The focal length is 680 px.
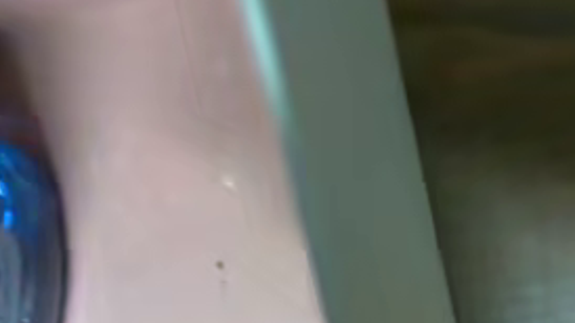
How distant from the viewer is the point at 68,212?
0.580 ft

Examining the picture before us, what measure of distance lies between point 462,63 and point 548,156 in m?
0.028

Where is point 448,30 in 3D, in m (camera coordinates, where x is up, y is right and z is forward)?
(0.029, 0.035, 0.149)

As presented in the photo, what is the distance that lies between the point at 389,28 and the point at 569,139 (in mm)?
46

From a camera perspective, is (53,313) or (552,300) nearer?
(552,300)

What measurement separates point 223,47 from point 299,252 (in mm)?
50

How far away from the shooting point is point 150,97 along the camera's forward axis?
6.66 inches

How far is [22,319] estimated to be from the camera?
16.2cm

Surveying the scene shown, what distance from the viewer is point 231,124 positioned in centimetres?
16.3

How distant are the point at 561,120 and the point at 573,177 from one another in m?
0.013

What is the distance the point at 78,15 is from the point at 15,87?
2.4cm

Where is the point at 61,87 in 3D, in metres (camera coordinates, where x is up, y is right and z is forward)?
(0.017, -0.051, 0.176)

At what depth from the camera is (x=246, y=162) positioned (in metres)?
0.162

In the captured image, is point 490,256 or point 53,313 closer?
point 490,256

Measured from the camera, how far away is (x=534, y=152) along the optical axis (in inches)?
5.64

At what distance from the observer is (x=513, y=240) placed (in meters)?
0.145

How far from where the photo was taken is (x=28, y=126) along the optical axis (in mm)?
180

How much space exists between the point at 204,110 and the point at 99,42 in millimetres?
30

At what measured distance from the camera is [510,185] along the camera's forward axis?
14.5cm

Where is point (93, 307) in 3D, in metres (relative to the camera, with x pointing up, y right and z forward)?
(-0.036, -0.046, 0.176)

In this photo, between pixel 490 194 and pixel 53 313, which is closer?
pixel 490 194
